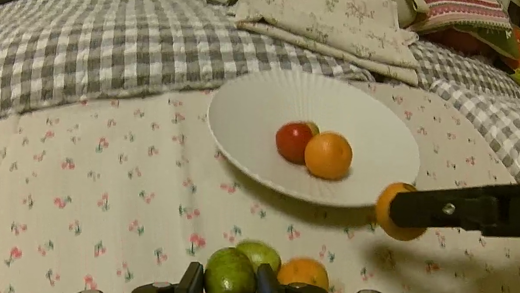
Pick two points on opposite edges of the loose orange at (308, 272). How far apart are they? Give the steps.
Physical size ~ 3.3 cm
Edges: (279, 268), (328, 276)
Size in the image = sqrt((328 - 279)**2 + (276 - 268)**2) = 50 px
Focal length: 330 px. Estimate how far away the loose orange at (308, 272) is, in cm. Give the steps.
Distance = focal length * physical size / size in the image = 330 * 3.3 / 50 = 21.8 cm
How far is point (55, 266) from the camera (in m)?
0.219
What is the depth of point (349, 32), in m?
0.490
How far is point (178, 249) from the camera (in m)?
0.240
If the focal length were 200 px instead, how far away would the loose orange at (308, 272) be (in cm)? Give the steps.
Distance = focal length * physical size / size in the image = 200 * 3.3 / 50 = 13.2 cm
